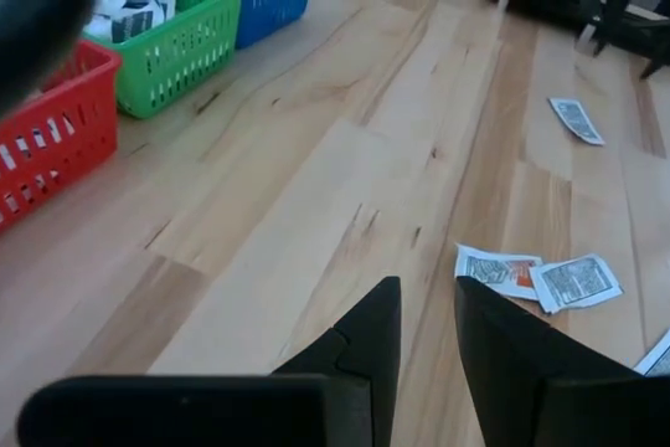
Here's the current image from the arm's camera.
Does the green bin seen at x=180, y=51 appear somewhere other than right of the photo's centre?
Yes
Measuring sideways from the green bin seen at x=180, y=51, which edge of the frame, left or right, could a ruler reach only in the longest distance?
Right
